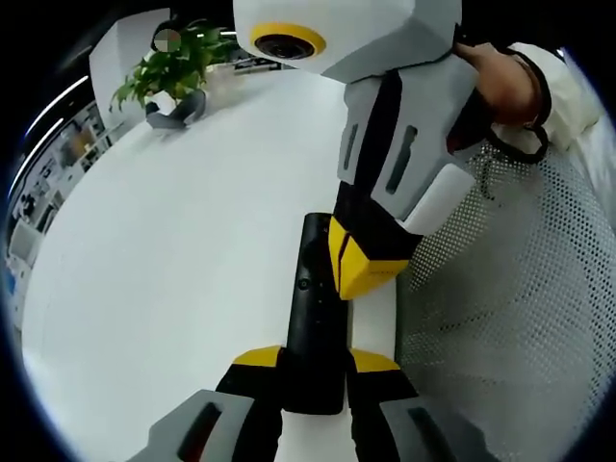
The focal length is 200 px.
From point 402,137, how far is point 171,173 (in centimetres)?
33.0

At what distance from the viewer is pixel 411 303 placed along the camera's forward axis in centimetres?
14.2

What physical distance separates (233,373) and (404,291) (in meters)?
0.133

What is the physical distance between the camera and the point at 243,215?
193 mm

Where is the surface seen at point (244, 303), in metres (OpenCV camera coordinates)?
(-0.055, 0.044, 0.142)

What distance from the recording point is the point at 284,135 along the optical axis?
0.295m

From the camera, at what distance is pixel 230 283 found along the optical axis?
0.497 ft

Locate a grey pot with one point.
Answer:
(178, 114)

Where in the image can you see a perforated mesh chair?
(520,308)

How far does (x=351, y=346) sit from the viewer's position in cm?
12.6

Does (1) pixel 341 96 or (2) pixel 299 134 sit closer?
(2) pixel 299 134

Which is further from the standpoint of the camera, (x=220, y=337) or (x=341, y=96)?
(x=341, y=96)

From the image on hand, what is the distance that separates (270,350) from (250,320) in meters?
0.048

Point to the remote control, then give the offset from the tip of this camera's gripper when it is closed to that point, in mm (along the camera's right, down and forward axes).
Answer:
(313, 318), offset (0, -4, 1)

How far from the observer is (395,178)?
68mm

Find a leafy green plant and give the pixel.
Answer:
(173,63)

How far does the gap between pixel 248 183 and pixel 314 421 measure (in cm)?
23.8

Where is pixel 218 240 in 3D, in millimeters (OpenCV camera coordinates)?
(-94, -5, 175)

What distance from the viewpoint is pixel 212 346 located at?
0.121 metres

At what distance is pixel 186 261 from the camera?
0.161 m

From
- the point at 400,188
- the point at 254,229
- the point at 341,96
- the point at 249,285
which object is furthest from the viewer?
the point at 341,96
